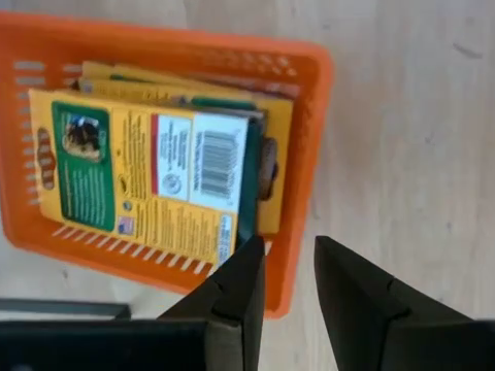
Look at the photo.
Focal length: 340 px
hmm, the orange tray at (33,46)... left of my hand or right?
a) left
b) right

a) left

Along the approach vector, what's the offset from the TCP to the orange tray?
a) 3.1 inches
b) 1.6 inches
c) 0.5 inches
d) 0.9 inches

a) 3.1 inches

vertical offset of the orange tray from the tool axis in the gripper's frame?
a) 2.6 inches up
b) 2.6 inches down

a) 2.6 inches up

